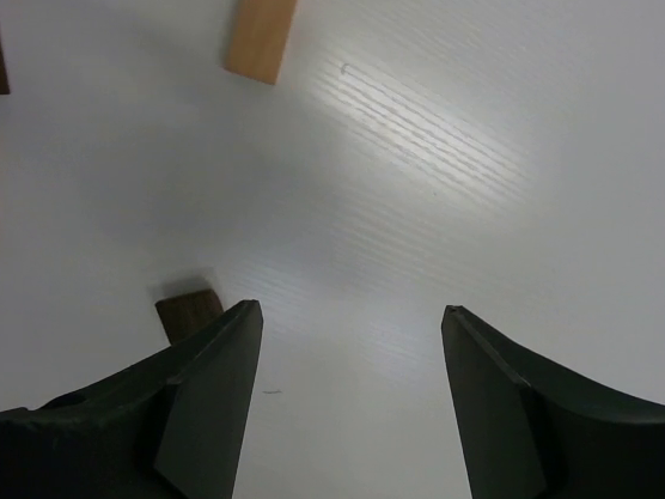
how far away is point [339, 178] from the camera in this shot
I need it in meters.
0.257 meters

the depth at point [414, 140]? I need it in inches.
10.0 inches

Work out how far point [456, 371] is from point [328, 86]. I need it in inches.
6.6 inches

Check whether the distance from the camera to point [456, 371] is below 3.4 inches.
No

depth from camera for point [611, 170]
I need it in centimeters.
26.8 centimeters

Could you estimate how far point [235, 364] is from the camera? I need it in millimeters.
114 millimeters

